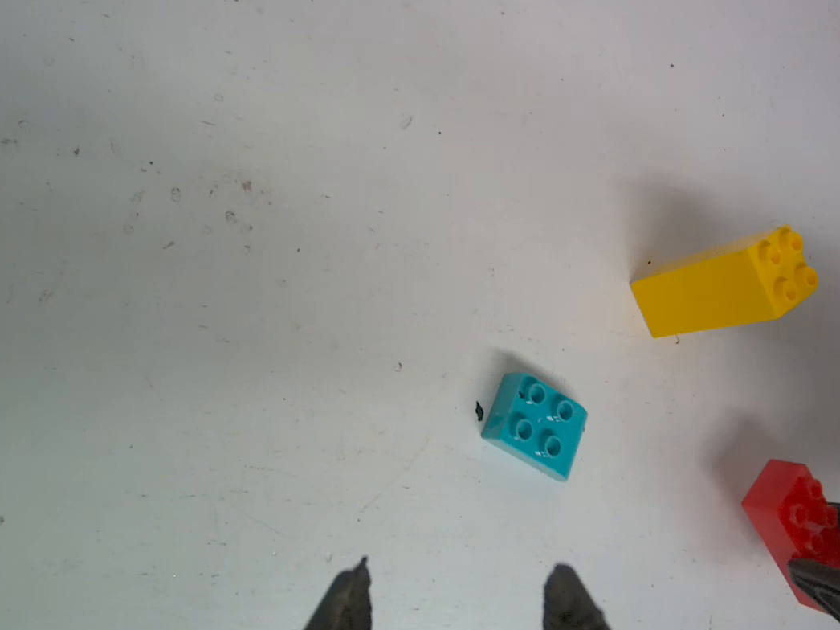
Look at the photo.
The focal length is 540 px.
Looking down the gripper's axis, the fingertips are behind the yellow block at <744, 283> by 16cm.
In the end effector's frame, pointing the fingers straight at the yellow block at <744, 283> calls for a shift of 13cm right and 2cm down.
